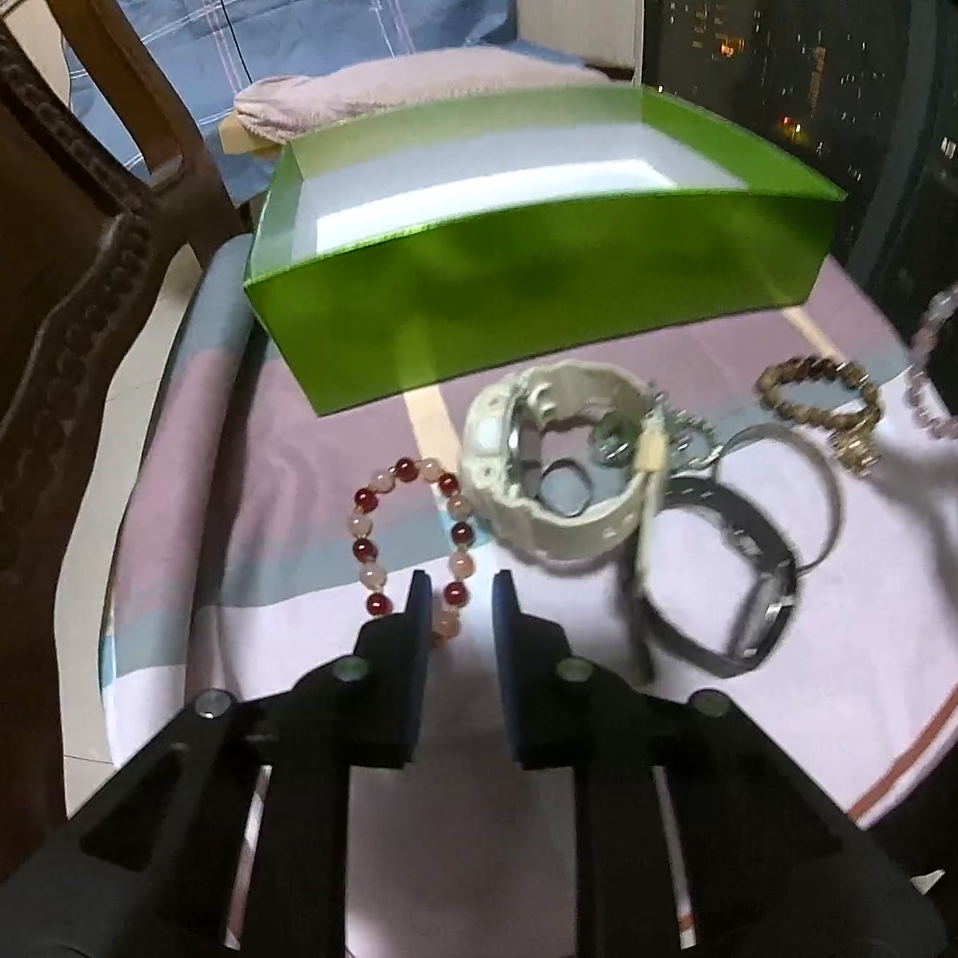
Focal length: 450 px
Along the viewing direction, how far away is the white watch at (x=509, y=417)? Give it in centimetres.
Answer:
12.5
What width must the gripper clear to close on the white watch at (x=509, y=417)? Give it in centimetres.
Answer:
5.4
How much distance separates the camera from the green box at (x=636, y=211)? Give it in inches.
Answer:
5.2
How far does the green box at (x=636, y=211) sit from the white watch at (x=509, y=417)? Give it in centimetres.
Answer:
9.0
